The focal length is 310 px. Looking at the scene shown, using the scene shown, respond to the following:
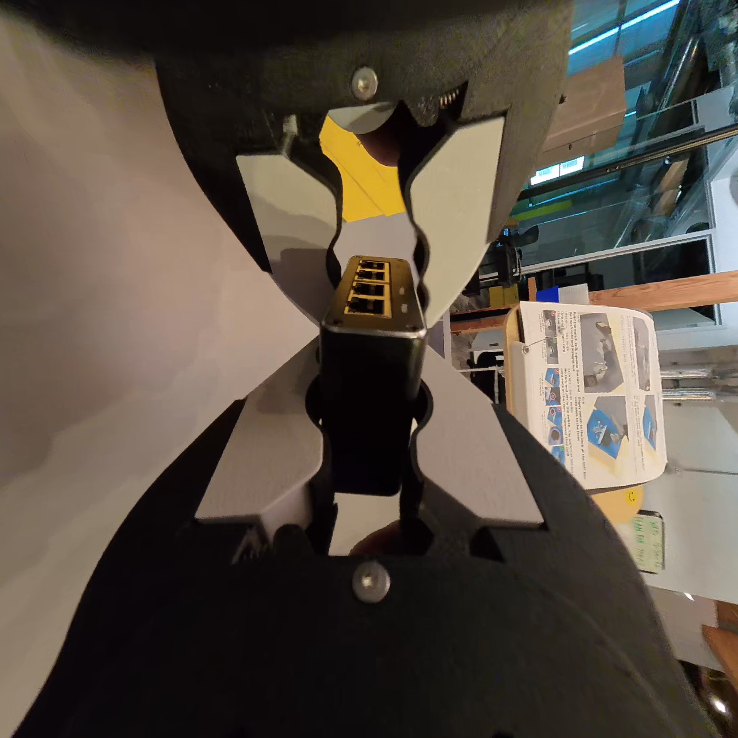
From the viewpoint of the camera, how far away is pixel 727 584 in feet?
10.883

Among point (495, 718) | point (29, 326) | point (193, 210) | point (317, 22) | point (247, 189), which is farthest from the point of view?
point (193, 210)

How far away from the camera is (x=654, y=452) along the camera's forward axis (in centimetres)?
52.4

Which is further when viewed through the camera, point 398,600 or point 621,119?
point 621,119

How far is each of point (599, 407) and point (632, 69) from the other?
21.076 ft

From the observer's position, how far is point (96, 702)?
0.125 ft

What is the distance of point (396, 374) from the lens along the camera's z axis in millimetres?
83

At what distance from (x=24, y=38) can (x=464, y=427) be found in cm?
25.9

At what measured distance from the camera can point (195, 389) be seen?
20.4 cm

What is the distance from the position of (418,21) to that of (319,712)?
0.379 ft

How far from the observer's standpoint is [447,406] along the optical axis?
9.2 cm

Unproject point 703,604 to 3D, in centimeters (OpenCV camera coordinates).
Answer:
(532.1, 374.8, 492.7)

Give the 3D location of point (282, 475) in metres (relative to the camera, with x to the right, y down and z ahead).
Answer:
(-0.020, 0.024, 0.071)

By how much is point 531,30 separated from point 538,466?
9.9 cm

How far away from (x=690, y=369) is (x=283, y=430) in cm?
485.7

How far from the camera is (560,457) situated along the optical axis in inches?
17.93

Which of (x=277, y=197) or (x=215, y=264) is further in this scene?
(x=215, y=264)

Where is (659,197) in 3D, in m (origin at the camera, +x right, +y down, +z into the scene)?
(3.693, -2.177, 3.953)

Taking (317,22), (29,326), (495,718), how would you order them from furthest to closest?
(29,326) > (317,22) > (495,718)

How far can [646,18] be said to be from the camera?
4.023 meters

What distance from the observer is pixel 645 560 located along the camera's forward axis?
48.55 inches

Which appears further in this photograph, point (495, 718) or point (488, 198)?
point (488, 198)

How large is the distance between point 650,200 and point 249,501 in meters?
5.844
